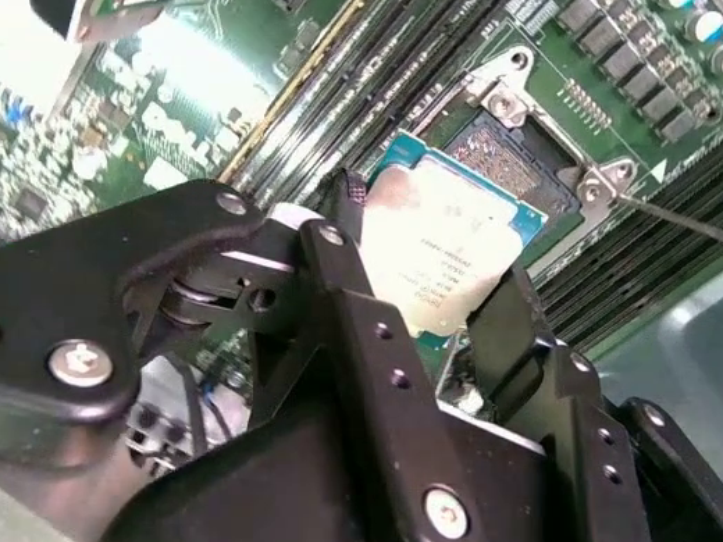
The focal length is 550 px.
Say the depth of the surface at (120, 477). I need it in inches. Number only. 2.5
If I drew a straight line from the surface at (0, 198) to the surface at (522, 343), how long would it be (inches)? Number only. 8.2
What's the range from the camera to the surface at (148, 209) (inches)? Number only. 3.8
